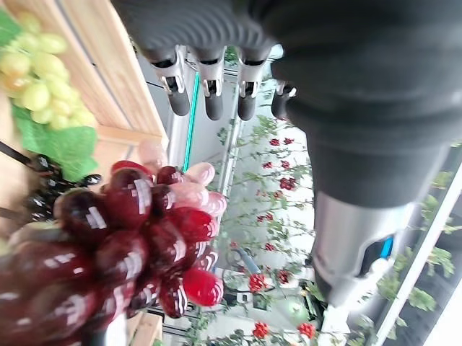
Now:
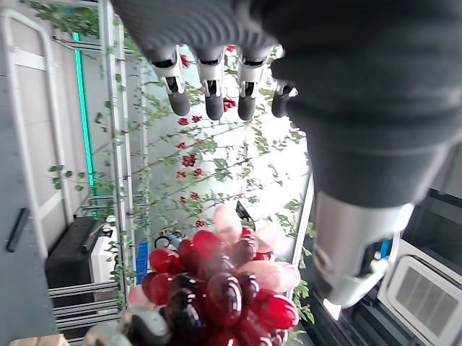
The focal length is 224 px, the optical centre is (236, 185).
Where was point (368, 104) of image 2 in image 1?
on the gripper
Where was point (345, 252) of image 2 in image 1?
on the gripper
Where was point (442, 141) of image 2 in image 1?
on the gripper
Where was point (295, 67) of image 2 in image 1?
on the gripper
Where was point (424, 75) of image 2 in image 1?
on the gripper
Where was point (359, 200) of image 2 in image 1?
on the gripper
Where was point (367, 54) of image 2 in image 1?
on the gripper
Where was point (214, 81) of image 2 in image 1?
on the gripper
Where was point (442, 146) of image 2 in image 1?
on the gripper
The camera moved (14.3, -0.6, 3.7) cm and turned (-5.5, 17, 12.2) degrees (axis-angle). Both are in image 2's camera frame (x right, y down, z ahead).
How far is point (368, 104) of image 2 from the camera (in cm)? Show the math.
Same point in image 1: it moves with the camera, so can't triangulate
Depth by eye ≈ 5.2 cm
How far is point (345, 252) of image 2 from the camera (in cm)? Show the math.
Same point in image 1: it moves with the camera, so can't triangulate
Depth by eye ≈ 7.5 cm
